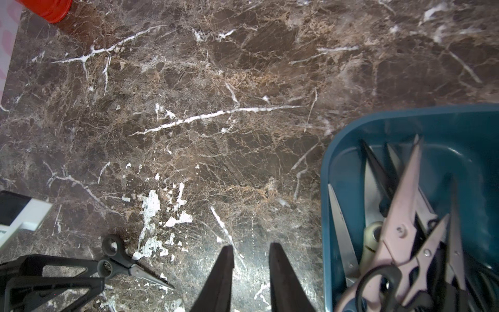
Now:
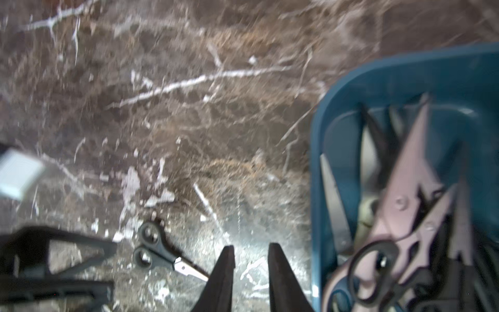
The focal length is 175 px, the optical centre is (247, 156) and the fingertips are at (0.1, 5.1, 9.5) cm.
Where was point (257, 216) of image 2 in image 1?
[270, 239]
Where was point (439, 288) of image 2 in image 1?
[438, 310]
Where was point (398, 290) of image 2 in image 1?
[401, 311]
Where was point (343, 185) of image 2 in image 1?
[349, 212]
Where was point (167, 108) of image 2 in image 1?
[188, 137]
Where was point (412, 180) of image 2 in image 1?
[409, 210]
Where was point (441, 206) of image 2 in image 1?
[436, 235]
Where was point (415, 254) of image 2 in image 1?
[415, 279]
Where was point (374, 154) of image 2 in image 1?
[375, 185]
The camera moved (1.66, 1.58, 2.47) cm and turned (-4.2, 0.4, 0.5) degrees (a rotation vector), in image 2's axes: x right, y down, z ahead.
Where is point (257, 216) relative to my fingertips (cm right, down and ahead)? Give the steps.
In image 1: (270, 239)
Lens distortion: small
Corrected for the turn = (270, 239) rotated by (4.2, -0.4, -0.5) degrees = (269, 224)
Disparity in x = 269 - 257 = 12 px
Pixels from centre = 269 - 247 = 22 px
Depth = (focal length * move right - pixels from centre * move ahead) / disparity = (175 * 1.66 - 22 * 2.47) / 12 = (290.5 - 54.34) / 12 = 236.16 / 12 = 19.7 cm
Right of the camera: about 1.2 cm
Down from the camera: about 6.3 cm
Offset = (right, down, depth) - fingertips = (1.2, 6.3, 19.7) - (0.1, 5.1, 9.5) = (1.1, 1.2, 10.2) cm
Between the fingers? no
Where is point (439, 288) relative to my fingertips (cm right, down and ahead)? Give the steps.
In image 1: (438, 310)
Lens distortion: small
Corrected for the turn = (438, 310) rotated by (4.2, -0.4, -0.5) degrees = (426, 286)
Disparity in x = 426 - 439 = -13 px
Pixels from centre = 426 - 247 = 179 px
Depth = (focal length * move right - pixels from centre * move ahead) / disparity = (175 * 1.66 - 179 * 2.47) / (-13) = (290.5 - 442.13) / (-13) = -151.63 / (-13) = 11.7 cm
Right of the camera: about 12.9 cm
Down from the camera: about 8.3 cm
Offset = (right, down, depth) - fingertips = (12.9, 8.3, 11.7) - (0.1, 5.1, 9.5) = (12.8, 3.2, 2.2) cm
Between the fingers? no
